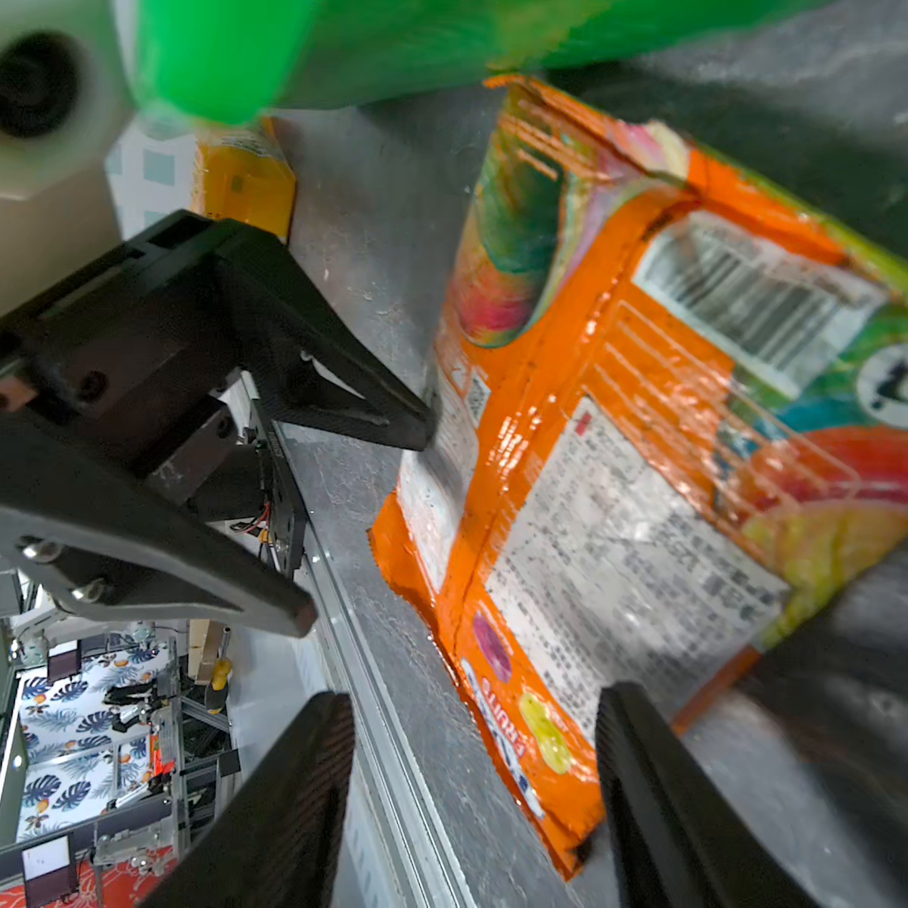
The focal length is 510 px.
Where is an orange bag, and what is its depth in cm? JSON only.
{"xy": [714, 395], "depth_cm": 8.5}
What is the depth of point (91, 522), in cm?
11.3
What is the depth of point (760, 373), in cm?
8.0
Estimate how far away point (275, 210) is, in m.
0.38
